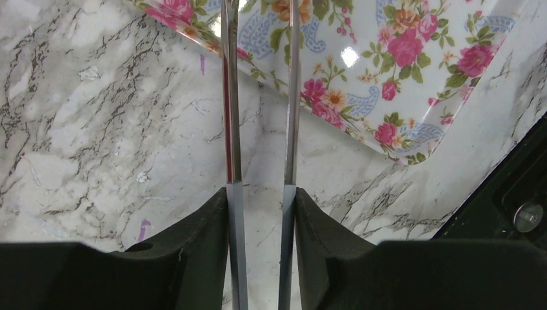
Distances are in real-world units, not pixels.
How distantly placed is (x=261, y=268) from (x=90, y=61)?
7.07 inches

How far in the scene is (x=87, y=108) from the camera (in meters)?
0.167

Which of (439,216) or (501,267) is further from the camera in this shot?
(439,216)

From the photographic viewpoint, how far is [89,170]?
0.175 meters

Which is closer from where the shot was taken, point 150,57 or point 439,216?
point 150,57

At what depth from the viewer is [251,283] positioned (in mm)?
215

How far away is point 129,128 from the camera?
17.4 centimetres

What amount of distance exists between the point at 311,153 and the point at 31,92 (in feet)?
0.574

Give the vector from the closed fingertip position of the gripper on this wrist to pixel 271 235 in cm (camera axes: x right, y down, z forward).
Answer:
(0.4, 3.9, 6.0)

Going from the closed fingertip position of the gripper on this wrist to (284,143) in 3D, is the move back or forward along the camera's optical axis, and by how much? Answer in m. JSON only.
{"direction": "forward", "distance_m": 0.046}

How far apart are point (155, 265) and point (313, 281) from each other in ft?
0.141

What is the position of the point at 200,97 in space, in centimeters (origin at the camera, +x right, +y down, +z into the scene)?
(-4.8, -3.9, 17.8)

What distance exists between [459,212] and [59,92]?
31.0 cm

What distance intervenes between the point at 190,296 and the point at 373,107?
173mm

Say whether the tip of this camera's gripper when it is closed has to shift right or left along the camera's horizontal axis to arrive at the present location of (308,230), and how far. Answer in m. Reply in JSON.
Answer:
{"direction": "right", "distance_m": 0.018}

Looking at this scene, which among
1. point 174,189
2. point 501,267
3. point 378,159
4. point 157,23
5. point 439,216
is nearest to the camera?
point 501,267

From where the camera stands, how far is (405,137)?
0.210 metres

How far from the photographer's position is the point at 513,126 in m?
0.230

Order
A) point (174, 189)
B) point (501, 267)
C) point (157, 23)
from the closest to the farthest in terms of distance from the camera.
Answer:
point (501, 267), point (157, 23), point (174, 189)

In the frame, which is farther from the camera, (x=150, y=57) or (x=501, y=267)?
(x=150, y=57)

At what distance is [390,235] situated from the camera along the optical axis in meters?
0.231

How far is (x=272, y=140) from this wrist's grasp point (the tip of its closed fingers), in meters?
0.054

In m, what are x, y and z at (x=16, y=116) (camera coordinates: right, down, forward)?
(-0.151, -0.024, 0.161)

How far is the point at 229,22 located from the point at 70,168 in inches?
5.21

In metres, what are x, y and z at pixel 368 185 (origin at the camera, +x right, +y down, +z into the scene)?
(0.072, 0.021, 0.216)

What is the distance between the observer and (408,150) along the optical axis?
0.208 metres

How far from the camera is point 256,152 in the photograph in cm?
19.3
